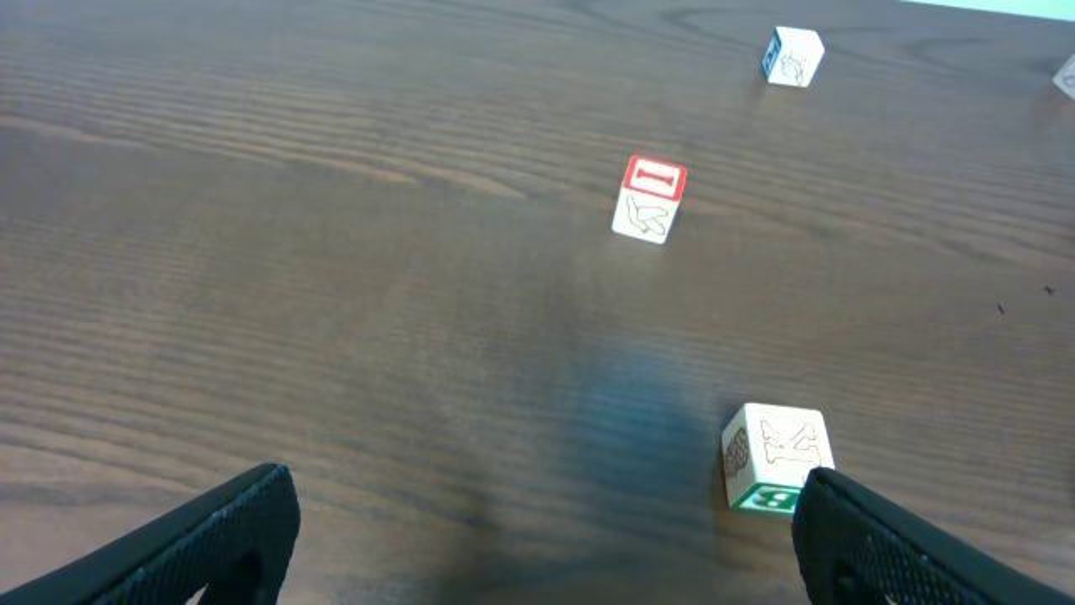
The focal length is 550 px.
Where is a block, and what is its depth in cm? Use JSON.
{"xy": [775, 439], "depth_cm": 19.6}
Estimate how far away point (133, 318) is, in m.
0.24
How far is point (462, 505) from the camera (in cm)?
20.5
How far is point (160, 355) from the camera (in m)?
0.23
